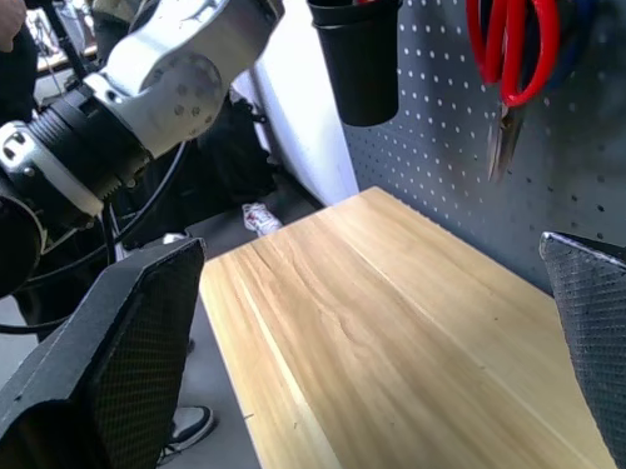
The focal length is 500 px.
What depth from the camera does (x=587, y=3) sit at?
10.72 inches

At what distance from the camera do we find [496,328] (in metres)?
0.435

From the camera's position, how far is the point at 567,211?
0.388 metres

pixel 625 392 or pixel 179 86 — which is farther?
pixel 179 86

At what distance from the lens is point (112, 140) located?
26.7cm

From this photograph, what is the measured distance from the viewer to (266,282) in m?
0.616

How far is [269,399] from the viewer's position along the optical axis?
0.444 metres

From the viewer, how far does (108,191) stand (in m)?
0.279

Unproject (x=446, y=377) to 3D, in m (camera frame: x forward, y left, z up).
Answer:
(0.407, -0.110, -0.117)

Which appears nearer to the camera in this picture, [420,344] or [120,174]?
[120,174]

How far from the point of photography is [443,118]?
0.504 m

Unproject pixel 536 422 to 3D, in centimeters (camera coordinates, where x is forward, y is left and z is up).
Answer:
(34.9, -15.9, -13.4)

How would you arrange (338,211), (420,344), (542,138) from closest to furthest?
(542,138)
(420,344)
(338,211)

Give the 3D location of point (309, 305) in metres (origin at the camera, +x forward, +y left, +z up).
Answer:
(0.544, 0.004, -0.077)

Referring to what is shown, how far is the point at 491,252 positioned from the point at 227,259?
350 millimetres

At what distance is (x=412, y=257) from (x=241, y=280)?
0.219m

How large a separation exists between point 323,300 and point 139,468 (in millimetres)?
478

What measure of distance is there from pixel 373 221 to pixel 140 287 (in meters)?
0.591

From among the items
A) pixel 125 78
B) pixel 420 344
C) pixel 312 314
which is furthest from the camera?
pixel 312 314

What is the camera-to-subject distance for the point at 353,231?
0.652m

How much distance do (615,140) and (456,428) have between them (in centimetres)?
23.0

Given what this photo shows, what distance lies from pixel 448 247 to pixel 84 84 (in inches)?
16.20

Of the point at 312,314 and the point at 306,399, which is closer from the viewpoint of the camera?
the point at 306,399
